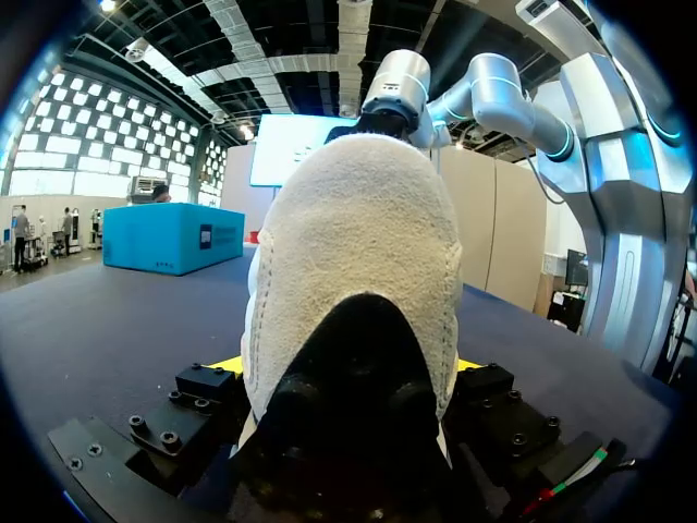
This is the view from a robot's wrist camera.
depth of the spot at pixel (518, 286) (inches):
85.4
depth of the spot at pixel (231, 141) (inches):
211.7
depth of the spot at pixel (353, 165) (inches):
2.4
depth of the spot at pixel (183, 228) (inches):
13.9
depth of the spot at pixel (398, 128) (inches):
10.7
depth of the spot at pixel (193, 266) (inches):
15.8
